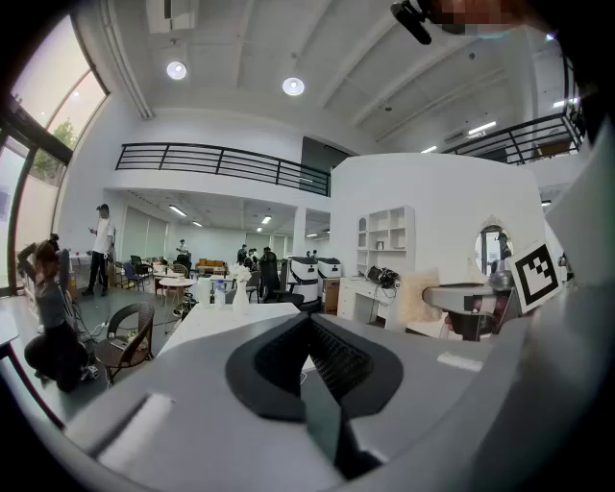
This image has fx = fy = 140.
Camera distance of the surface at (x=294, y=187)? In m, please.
3.73 m
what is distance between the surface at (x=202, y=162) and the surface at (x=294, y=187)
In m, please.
2.47 m
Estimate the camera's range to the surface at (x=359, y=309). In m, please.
2.14 m
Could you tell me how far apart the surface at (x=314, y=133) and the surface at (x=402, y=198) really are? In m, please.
3.60 m
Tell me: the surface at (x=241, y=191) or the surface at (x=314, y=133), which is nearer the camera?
the surface at (x=241, y=191)
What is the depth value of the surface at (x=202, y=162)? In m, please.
2.86 m
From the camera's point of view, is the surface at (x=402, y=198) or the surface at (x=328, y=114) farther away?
the surface at (x=328, y=114)
